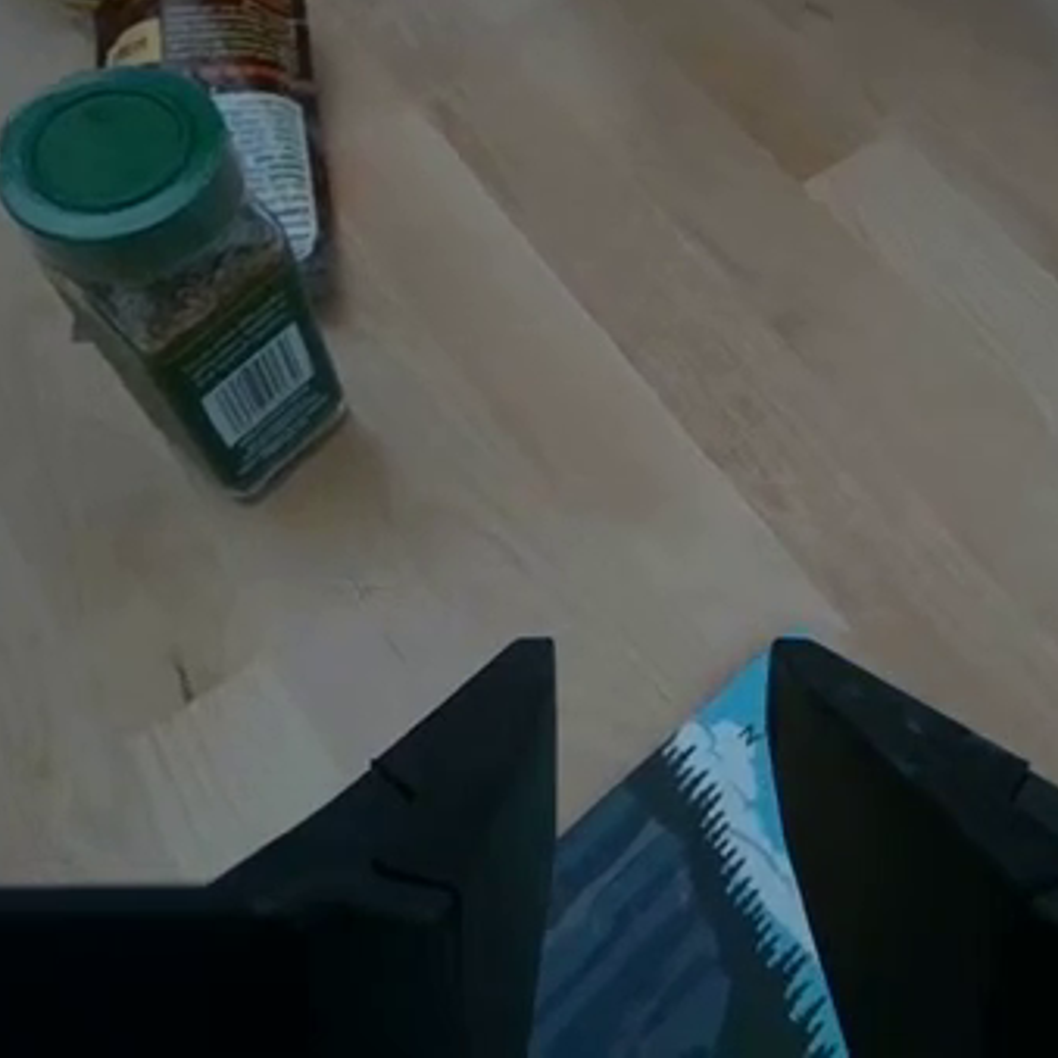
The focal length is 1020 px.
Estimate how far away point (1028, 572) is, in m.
0.275
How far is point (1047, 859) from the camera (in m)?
0.060
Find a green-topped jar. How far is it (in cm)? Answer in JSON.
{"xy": [166, 257], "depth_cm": 20.0}
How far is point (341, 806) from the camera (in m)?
0.067
